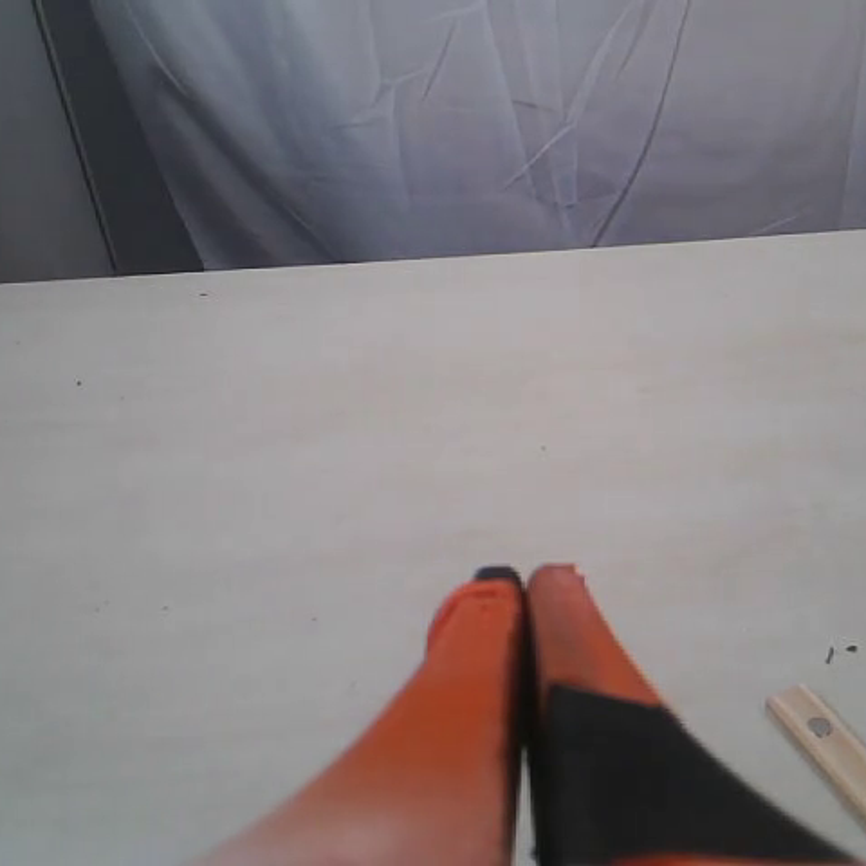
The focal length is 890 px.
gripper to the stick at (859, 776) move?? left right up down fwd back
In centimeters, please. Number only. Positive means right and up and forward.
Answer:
11.2, -15.3, 13.4
